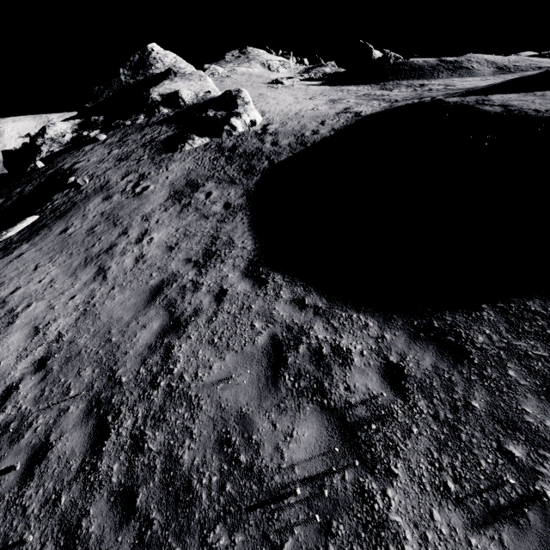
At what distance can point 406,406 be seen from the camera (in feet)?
12.7

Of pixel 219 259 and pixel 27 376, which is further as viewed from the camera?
pixel 219 259

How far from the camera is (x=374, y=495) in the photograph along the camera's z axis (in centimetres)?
316

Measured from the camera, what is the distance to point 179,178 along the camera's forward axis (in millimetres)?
15156

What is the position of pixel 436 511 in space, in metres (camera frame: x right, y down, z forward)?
(1.74, 2.55, 2.96)

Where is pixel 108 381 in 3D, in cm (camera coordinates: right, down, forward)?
(-319, 204, 528)

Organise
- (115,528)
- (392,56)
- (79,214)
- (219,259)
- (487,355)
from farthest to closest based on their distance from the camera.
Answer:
1. (392,56)
2. (79,214)
3. (219,259)
4. (487,355)
5. (115,528)

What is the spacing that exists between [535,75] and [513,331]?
16669 mm

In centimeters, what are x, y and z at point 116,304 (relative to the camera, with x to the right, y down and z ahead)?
(-414, 77, 718)

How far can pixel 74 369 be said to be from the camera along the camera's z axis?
18.8 ft

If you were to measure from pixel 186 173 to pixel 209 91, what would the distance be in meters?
21.2

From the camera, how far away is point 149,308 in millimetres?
6746

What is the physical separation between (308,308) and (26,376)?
20.2 feet

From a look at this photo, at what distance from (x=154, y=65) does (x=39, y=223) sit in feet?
130

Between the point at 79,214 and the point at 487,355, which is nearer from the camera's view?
the point at 487,355

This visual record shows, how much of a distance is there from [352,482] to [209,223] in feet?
29.3

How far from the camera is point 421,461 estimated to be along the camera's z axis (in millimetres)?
3342

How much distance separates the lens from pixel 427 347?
449 centimetres

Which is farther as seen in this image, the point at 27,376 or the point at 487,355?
the point at 27,376

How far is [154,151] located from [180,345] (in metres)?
18.9

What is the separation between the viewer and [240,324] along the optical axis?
5738 mm

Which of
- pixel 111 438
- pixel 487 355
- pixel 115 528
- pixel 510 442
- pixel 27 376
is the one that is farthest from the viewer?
pixel 27 376

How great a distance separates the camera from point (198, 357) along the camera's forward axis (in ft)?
17.2
